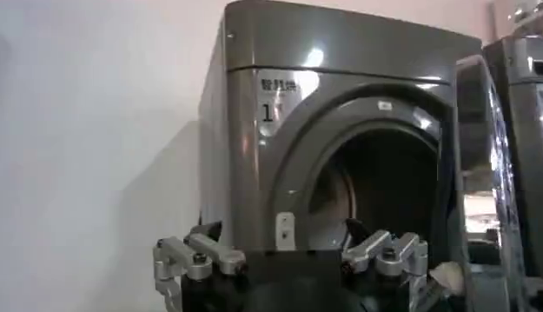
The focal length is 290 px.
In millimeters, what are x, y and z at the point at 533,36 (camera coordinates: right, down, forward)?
(709, -323, 772)

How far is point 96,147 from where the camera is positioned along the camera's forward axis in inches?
39.62

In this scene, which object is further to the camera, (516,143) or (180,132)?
(180,132)

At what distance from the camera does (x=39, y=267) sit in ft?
2.982

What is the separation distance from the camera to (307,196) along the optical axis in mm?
524

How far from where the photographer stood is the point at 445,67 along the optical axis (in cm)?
66.1

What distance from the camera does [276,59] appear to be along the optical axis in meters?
0.525

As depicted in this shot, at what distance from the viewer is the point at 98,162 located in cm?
100.3

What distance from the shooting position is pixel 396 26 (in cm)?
62.3

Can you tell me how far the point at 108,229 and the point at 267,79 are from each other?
2.727 feet

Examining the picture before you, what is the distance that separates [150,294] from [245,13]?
98.1cm

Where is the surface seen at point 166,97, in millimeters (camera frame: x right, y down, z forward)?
(-406, -225, 1114)

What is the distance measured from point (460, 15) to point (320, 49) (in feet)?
6.304

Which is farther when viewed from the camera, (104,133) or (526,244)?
(104,133)

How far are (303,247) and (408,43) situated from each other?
49.2 centimetres

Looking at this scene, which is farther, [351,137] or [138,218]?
[138,218]

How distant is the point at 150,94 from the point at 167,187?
0.359 meters

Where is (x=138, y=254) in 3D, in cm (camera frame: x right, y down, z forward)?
(-47.3, 35.0, 101.6)

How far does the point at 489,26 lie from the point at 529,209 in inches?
74.82

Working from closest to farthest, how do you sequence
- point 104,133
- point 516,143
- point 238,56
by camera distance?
1. point 238,56
2. point 516,143
3. point 104,133

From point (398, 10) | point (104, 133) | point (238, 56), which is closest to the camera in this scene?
point (238, 56)

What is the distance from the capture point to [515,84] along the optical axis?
2.447 feet

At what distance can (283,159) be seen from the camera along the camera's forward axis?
20.06 inches
